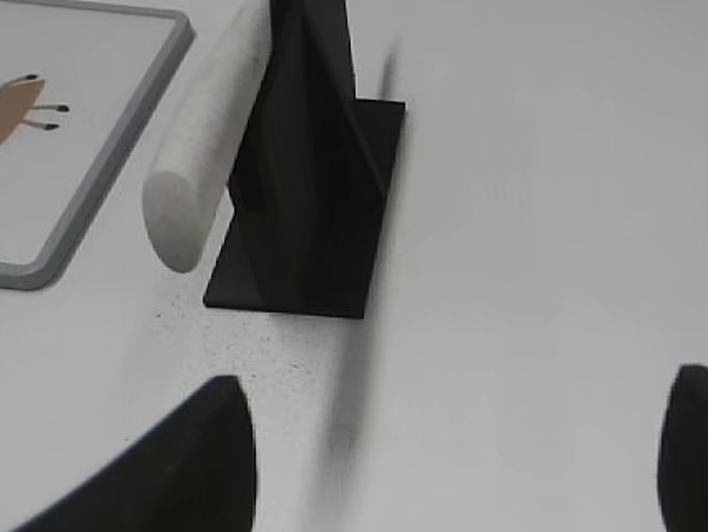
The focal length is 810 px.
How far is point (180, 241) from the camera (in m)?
0.252
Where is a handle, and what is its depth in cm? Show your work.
Pixel: (201, 128)
Edges: (171, 115), (242, 139)
Span in pixels = √((242 - 171)² + (139 - 115)²) = 75 px
Real span ≈ 2.5 cm
Distance from the camera = focal length · real span / span in pixels = 810 · 2.5 / 75 = 27.0 cm
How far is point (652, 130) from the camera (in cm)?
49.0
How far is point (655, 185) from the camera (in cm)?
46.1
